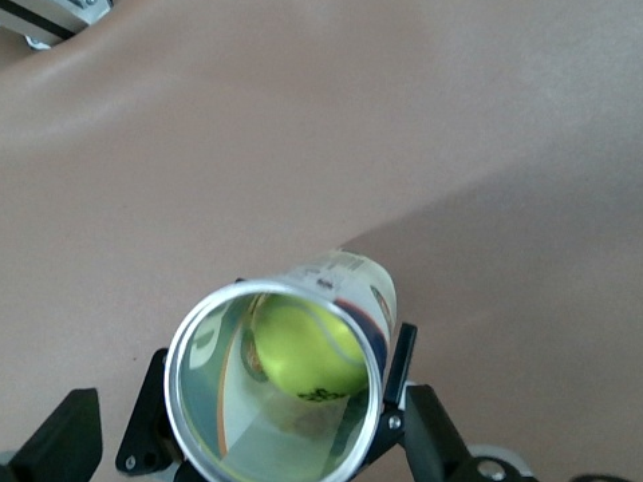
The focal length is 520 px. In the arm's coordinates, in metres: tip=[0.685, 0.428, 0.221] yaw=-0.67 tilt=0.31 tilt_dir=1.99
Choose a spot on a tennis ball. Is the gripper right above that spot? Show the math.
Tennis ball: pixel (308, 352)
Where the gripper would land: (280, 367)
Gap right in the picture: about 0.011 m
Gap up in the picture: about 0.007 m
Picture right, in the arm's axes = (cos(yaw), sin(yaw)) = (cos(-0.67), sin(-0.67)) = (0.784, -0.621)
Picture up, in the arm's axes = (-sin(yaw), cos(yaw)) = (0.621, 0.784)
Move = gap right * picture right + gap up * picture up = 0.011 * (0.784, -0.621) + 0.007 * (0.621, 0.784) = (0.013, -0.001) m
Goal = tip + move = (0.685, 0.428) + (0.013, -0.001) = (0.698, 0.427) m
Length of the move = sqrt(0.013^2 + (-0.001)^2) = 0.013 m
Lined up (within 0.02 m)? 0.013 < 0.02, so yes
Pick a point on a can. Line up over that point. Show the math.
Can: pixel (276, 445)
Where the gripper would land: (280, 367)
Gap right in the picture: about 0.001 m
Gap up in the picture: about -0.025 m
Picture right, in the arm's axes = (cos(yaw), sin(yaw)) = (cos(-0.67), sin(-0.67)) = (0.784, -0.621)
Picture up, in the arm's axes = (-sin(yaw), cos(yaw)) = (0.621, 0.784)
Move = gap right * picture right + gap up * picture up = 0.001 * (0.784, -0.621) + (-0.025) * (0.621, 0.784) = (-0.015, -0.020) m
Goal = tip + move = (0.685, 0.428) + (-0.015, -0.020) = (0.670, 0.408) m
Length of the move = sqrt((-0.015)^2 + (-0.020)^2) = 0.025 m
Lined up before the move (within 0.02 m)? 0.025 >= 0.02, so no
